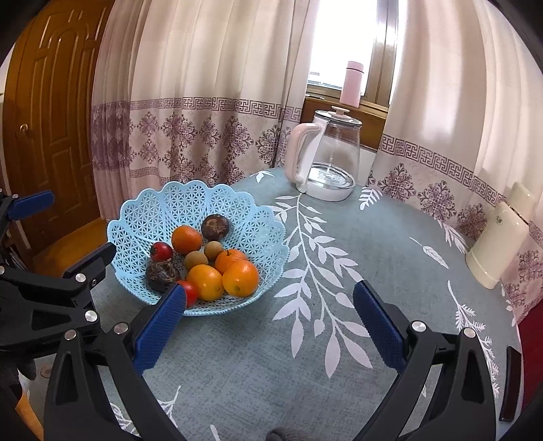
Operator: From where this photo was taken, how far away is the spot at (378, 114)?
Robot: Approximately 53.5 cm
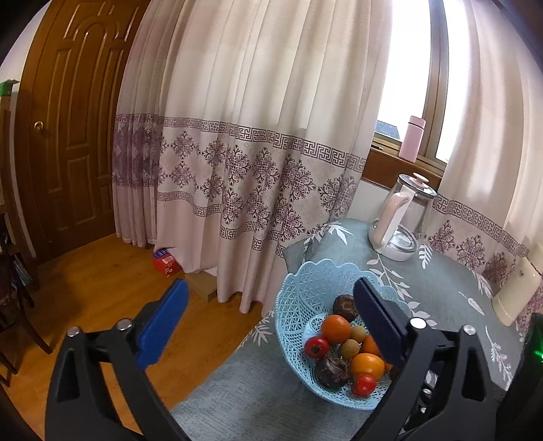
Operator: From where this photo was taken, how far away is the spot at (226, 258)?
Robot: Approximately 91.3 cm
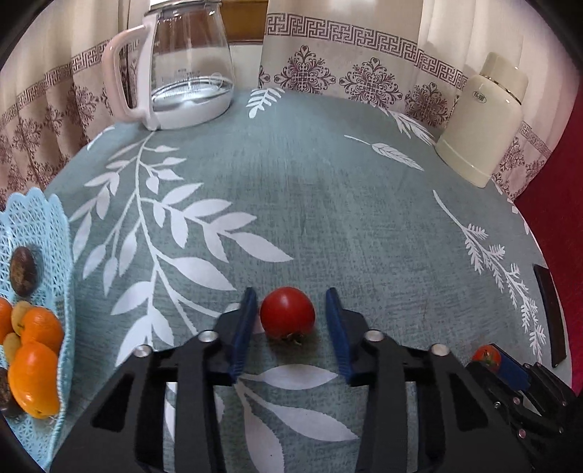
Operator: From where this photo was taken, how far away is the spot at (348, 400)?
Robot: Approximately 9.8 cm
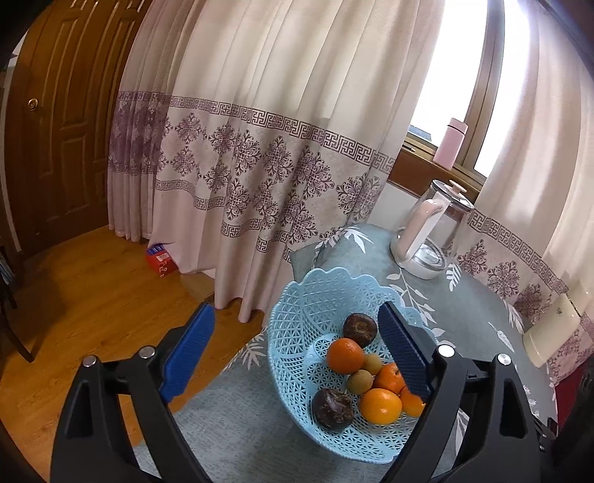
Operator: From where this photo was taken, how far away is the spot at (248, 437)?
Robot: Approximately 13.7 cm
